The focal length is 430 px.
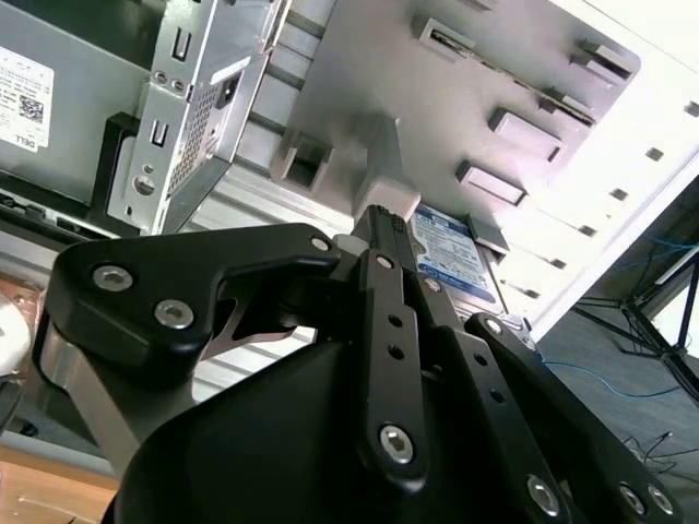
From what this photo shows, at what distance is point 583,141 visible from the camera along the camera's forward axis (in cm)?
33.8

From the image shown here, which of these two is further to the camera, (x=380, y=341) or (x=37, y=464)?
(x=37, y=464)

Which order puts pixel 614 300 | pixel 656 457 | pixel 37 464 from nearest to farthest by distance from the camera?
pixel 37 464 < pixel 614 300 < pixel 656 457

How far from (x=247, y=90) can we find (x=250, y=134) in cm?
4.0

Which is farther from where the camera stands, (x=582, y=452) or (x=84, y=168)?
(x=84, y=168)

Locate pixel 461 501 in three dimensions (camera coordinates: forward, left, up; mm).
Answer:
(67, -18, -38)

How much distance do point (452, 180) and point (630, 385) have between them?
166.2cm

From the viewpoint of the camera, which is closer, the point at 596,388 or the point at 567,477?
the point at 567,477

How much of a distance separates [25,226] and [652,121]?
1.399ft

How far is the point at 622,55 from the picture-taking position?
0.29 meters

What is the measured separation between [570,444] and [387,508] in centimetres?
5.0

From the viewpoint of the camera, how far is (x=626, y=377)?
5.168 ft

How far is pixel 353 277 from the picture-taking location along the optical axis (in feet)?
0.40

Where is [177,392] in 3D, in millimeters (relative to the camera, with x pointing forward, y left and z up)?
(75, 30, -23)

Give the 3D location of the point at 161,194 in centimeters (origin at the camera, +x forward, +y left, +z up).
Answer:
(19.6, 8.5, 2.9)

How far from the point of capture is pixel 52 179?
209 millimetres

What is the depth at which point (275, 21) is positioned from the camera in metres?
0.29

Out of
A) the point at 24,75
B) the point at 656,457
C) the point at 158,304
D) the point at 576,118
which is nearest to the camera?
the point at 158,304

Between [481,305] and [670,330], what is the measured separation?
1338mm

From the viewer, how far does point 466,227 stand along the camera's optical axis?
367mm

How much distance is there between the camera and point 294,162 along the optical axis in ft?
1.11

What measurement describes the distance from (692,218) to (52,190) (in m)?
1.53

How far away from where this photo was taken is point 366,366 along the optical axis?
0.08 metres
